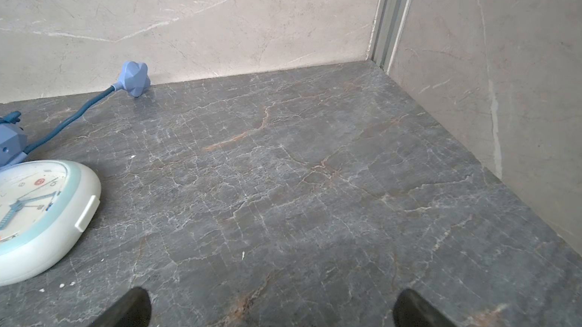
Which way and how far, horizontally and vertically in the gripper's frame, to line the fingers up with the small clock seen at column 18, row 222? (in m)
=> 0.196 left; 0.042 down
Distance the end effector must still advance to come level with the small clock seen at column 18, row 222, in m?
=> 0.093
